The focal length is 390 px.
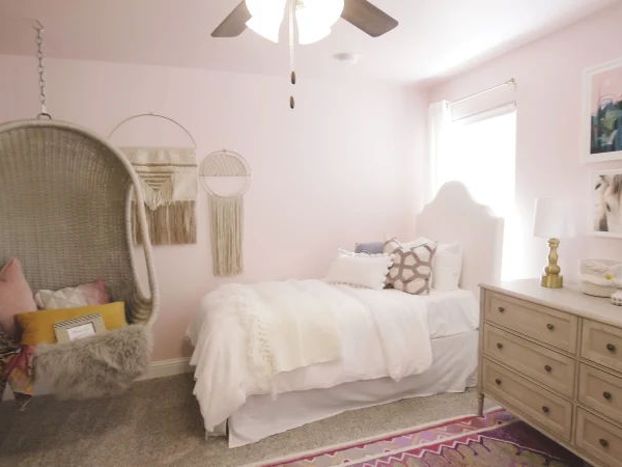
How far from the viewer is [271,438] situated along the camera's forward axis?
2.24 metres

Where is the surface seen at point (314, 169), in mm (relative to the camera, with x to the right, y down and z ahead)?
(40, -586, 3557)

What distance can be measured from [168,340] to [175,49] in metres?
2.23

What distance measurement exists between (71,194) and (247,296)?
1.24m

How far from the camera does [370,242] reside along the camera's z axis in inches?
136

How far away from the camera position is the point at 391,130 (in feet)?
12.3

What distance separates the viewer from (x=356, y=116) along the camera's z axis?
3640 mm

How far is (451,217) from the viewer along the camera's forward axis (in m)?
3.14

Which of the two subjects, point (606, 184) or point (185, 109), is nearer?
point (606, 184)

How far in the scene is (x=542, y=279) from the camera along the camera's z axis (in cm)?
221

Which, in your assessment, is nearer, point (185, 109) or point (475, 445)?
point (475, 445)

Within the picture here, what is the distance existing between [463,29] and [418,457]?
8.31 ft

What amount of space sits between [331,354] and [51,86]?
278 centimetres

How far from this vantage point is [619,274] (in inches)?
77.3

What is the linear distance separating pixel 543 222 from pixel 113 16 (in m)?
2.76

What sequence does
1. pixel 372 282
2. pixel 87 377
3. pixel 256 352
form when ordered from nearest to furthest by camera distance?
pixel 87 377 → pixel 256 352 → pixel 372 282

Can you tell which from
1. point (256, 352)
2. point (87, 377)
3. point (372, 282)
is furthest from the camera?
point (372, 282)

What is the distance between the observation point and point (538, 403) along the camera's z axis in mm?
1923

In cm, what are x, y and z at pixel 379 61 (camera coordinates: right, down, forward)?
(54, -133, 298)

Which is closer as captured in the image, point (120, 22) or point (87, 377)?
point (87, 377)

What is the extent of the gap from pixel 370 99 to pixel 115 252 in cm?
256

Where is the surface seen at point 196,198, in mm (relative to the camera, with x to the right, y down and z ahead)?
(-936, -286, 3230)

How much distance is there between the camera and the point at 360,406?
2488mm
